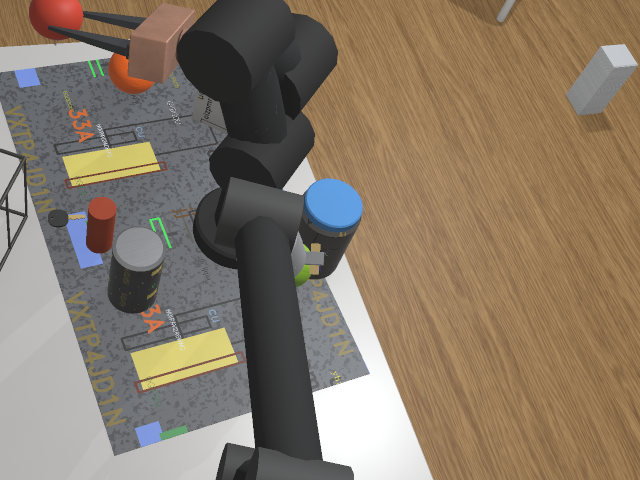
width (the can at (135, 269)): 2.5 in
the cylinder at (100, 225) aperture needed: 1.3 in
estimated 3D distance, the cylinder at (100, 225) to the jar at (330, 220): 12.0 in
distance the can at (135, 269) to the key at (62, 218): 8.2 in
